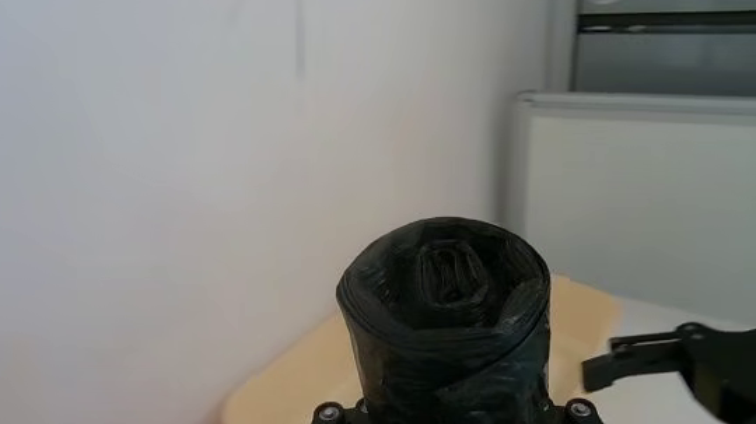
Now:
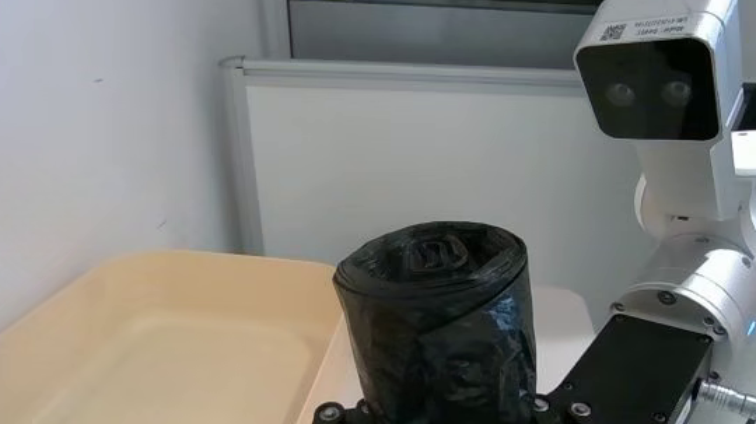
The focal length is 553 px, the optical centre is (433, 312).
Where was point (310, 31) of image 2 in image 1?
[594, 60]
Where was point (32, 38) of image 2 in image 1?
[391, 92]
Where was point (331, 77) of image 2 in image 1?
[611, 108]
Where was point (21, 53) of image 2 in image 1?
[383, 104]
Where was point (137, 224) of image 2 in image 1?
hidden
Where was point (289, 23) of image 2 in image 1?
[574, 54]
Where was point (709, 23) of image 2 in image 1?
out of view
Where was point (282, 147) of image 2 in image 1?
[555, 171]
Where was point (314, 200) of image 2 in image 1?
[578, 221]
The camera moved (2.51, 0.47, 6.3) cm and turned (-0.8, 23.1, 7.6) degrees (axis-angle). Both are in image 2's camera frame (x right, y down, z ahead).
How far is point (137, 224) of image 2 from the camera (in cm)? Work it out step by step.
Same point in image 1: hidden, so can't triangulate
Estimated depth ≈ 60.3 cm
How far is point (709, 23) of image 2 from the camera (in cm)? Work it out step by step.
Same point in image 1: out of view, so can't triangulate
Estimated depth ≈ 14.9 cm
